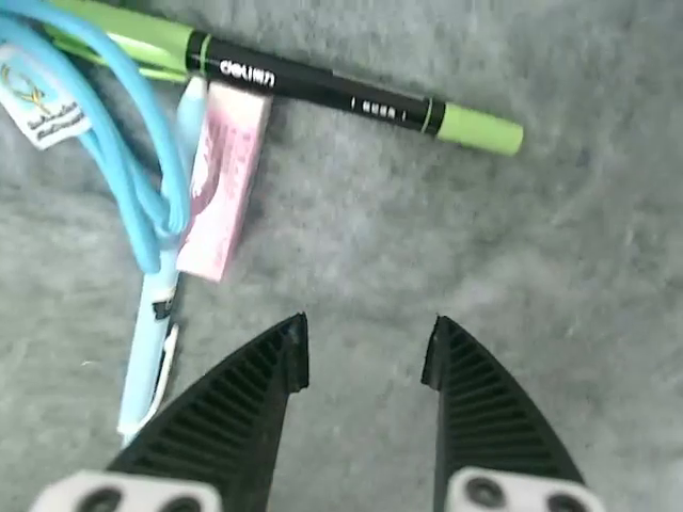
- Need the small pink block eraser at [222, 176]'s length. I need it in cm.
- 6.6 cm.
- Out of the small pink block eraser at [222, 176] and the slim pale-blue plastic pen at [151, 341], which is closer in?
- The small pink block eraser.
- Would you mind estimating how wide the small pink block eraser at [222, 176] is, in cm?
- 1.9 cm.
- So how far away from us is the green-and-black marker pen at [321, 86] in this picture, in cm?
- 15.4 cm.
